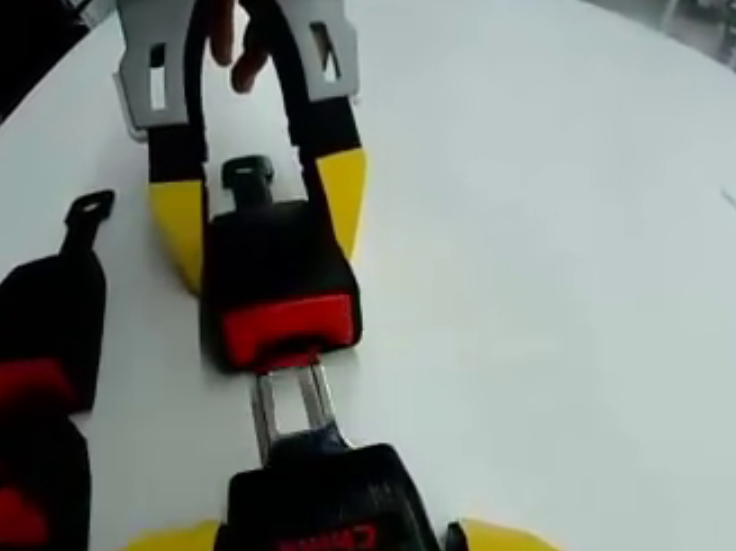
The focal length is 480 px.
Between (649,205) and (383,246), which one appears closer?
(383,246)

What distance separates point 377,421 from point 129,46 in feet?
0.550

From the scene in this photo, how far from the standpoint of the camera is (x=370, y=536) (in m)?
0.098

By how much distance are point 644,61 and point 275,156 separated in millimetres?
588

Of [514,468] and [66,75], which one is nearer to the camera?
[514,468]

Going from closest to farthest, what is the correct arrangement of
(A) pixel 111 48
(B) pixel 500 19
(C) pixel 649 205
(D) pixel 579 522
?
(D) pixel 579 522 < (C) pixel 649 205 < (A) pixel 111 48 < (B) pixel 500 19

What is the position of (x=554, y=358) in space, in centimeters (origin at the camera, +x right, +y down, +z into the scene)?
(7.0, 3.0, 16.7)

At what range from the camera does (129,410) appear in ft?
0.479

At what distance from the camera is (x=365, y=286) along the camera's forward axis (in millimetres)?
194

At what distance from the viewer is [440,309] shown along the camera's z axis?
185 mm

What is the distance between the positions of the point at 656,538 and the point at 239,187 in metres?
0.237

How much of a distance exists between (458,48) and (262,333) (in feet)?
1.471

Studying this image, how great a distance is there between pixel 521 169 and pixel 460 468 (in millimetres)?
194

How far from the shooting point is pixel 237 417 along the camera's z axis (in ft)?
0.482

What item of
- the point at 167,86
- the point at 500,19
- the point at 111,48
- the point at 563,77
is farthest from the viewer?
the point at 500,19

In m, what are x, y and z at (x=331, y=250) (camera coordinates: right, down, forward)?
(-0.012, -0.009, 0.166)

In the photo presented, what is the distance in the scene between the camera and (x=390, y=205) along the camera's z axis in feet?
0.780

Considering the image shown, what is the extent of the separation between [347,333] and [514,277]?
8.3 cm

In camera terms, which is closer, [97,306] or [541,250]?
[97,306]

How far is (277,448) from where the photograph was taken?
128mm

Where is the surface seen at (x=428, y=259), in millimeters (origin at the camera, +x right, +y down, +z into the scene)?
(26, -7, 207)

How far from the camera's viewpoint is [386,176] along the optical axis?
260 mm

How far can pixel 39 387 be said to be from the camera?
127 mm
